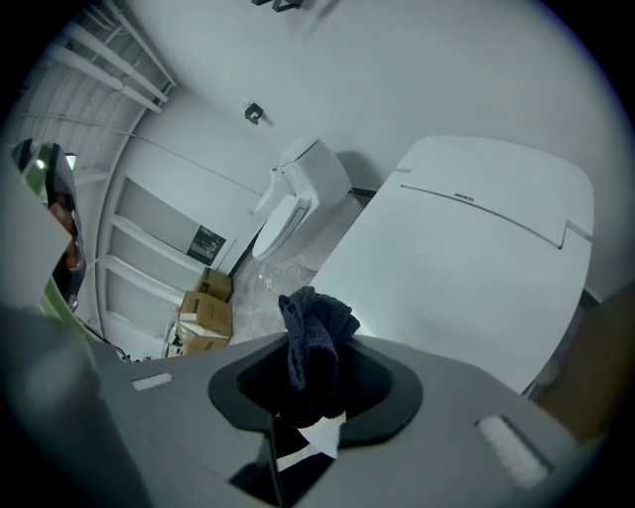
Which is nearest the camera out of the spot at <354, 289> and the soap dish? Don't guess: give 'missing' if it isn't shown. missing
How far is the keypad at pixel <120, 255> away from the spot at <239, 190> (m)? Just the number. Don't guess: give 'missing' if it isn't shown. missing
Point to the dark cloth, then give the depth in m. Don't guess: give 'missing' if it isn't shown. <313, 322>, 0.09 metres
Please tell me the depth of the spot at <266, 155> as seen from the camera. Give it in m. Just the number. 1.98
Between the spot at <220, 258> and the spot at <272, 255>, which is further from where the shot was taken? spot at <220, 258>
